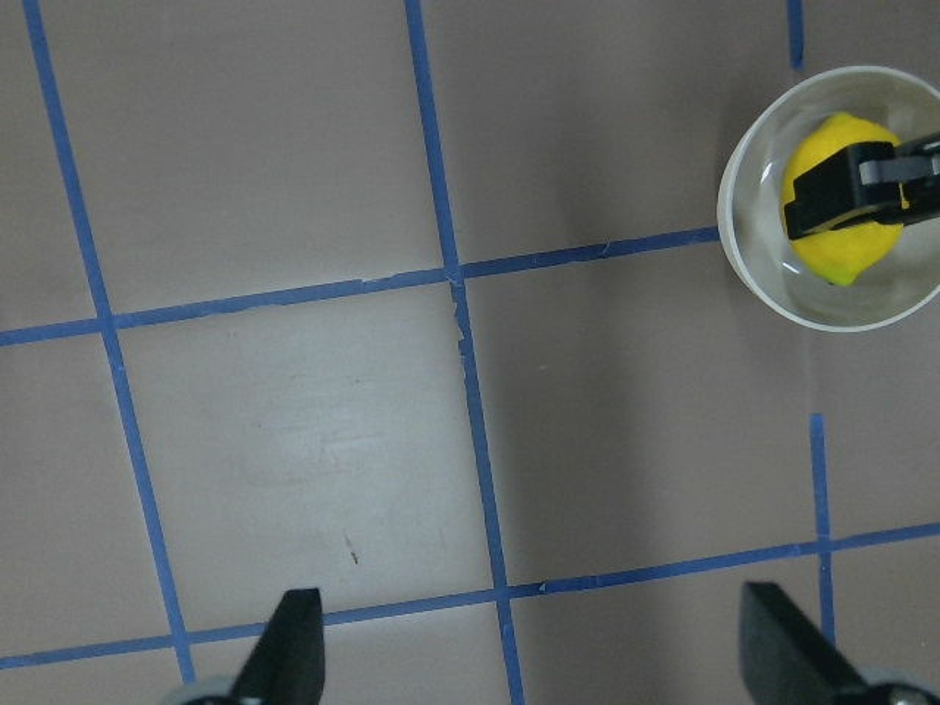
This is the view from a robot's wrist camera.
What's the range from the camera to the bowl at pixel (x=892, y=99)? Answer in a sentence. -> Its depth is about 399 mm.
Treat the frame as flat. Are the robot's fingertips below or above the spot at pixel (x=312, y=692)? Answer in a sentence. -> The robot's fingertips appear above the spot at pixel (x=312, y=692) in the frame.
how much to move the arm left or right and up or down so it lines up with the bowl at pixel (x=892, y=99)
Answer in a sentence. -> Shift it 232 mm right and 180 mm up.
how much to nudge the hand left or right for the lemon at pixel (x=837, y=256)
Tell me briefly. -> About 202 mm right, I think.
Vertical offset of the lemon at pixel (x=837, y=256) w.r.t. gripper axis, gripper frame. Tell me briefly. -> 88 mm up relative to the gripper axis.
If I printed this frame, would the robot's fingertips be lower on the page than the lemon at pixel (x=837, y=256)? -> Yes.
